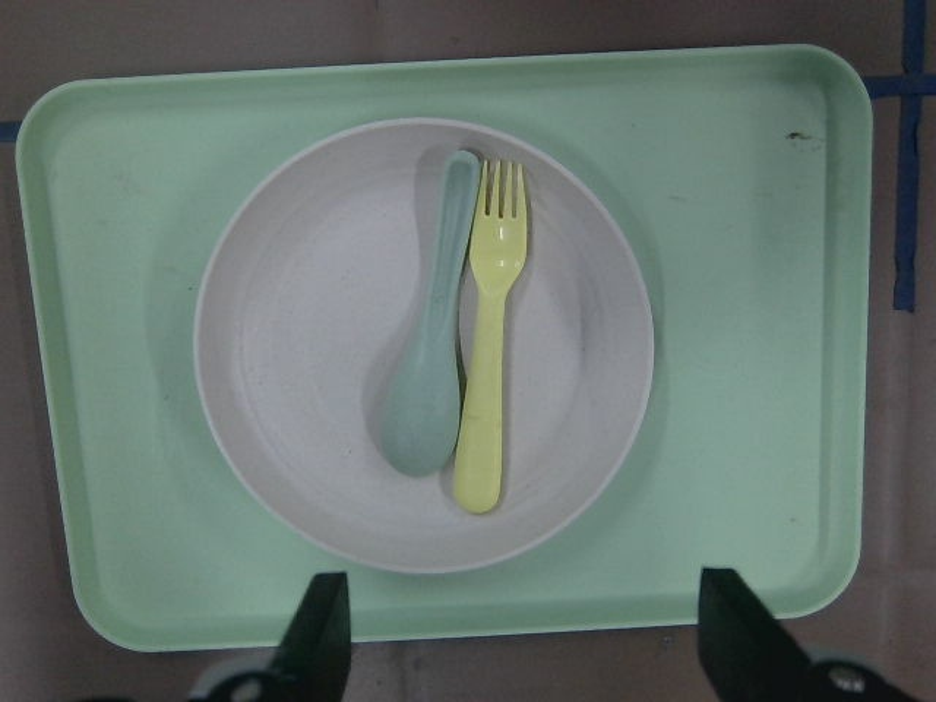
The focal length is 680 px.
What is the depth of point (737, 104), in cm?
30.8
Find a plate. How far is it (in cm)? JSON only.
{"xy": [310, 296], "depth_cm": 30.9}
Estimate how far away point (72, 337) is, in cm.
31.1
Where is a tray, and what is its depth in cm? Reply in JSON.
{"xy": [726, 157], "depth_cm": 31.1}
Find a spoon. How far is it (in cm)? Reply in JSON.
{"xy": [424, 395], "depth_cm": 31.0}
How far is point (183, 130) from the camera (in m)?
0.30
